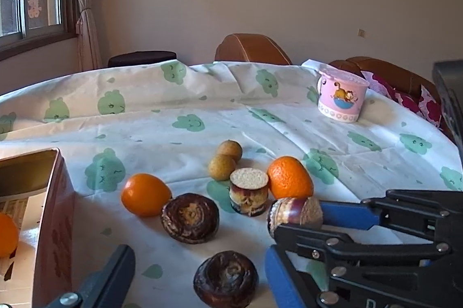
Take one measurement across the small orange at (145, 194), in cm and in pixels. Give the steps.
Actual span ≈ 3.3 cm
Endpoints: (133, 213), (156, 177)
Span in pixels = √((156 - 133)² + (213 - 177)²) = 43 px
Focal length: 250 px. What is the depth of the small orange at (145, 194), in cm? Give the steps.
Depth = focal length · actual span / span in pixels = 250 · 3.3 / 43 = 19.2 cm
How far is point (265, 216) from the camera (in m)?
0.203
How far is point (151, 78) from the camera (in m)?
0.387
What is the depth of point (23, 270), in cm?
14.2
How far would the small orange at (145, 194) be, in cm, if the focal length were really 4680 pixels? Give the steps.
Depth = focal length · actual span / span in pixels = 4680 · 3.3 / 43 = 359.2 cm
